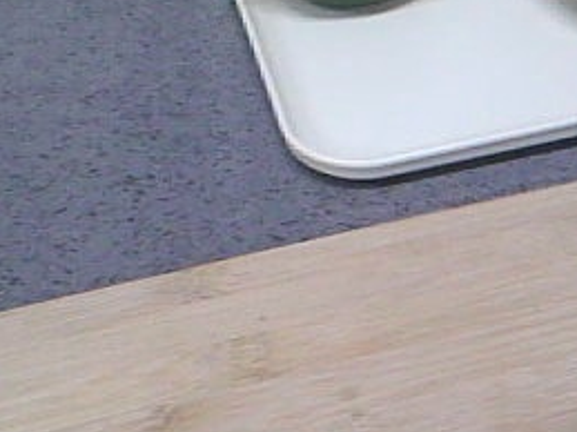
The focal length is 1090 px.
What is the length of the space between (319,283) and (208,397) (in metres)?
0.054

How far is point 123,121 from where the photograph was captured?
1.525ft

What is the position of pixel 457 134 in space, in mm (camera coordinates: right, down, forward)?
(68, -32, 437)

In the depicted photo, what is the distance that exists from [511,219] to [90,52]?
0.731ft

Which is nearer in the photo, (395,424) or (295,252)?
(395,424)

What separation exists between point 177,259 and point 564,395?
146 mm

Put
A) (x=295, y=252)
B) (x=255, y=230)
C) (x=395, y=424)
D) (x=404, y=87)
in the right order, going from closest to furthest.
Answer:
(x=395, y=424) → (x=295, y=252) → (x=255, y=230) → (x=404, y=87)

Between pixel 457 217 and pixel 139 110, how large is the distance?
0.156 meters

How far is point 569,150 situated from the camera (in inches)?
16.95

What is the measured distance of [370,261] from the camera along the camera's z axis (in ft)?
1.216

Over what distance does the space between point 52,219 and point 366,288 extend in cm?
13.1

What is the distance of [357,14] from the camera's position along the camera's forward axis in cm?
51.0

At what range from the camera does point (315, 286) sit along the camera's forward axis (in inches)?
14.33

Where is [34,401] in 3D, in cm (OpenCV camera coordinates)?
(-7.4, 5.3, 33.9)

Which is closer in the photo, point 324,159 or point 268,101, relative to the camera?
point 324,159

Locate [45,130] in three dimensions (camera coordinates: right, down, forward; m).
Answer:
(-0.101, -0.036, 0.464)

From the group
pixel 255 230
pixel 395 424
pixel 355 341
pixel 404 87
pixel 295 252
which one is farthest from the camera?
pixel 404 87

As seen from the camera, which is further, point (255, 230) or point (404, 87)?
point (404, 87)

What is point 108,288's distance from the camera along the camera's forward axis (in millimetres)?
371

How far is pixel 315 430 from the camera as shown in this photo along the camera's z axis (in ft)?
1.060

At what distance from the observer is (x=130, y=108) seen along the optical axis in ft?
1.546

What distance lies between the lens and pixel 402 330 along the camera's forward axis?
1.142 feet

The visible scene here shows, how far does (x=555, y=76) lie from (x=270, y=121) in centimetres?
12.4
